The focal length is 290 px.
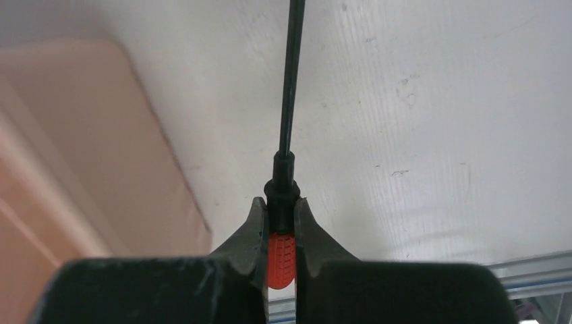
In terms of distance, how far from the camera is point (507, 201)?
30.9cm

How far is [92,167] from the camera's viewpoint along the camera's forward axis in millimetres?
170

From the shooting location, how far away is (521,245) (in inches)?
13.55

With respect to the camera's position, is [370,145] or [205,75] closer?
[205,75]

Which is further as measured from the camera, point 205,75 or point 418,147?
point 418,147

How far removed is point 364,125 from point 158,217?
19.5cm

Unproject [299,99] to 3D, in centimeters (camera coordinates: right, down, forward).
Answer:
(1.2, -5.7, 25.6)

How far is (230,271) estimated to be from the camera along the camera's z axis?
0.03 m

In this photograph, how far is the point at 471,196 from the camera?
307 millimetres

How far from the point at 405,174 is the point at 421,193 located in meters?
0.03

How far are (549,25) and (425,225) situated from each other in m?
0.21

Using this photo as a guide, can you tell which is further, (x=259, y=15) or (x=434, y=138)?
(x=434, y=138)

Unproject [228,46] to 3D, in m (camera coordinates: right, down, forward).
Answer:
(-0.047, -0.096, 0.234)

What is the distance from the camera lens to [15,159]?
0.422 feet

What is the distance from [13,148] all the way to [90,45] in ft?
0.34

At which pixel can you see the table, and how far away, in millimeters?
(438, 135), 270 millimeters

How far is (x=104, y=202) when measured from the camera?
6.80 inches

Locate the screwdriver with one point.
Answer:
(282,260)

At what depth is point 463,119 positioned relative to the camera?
0.855 feet
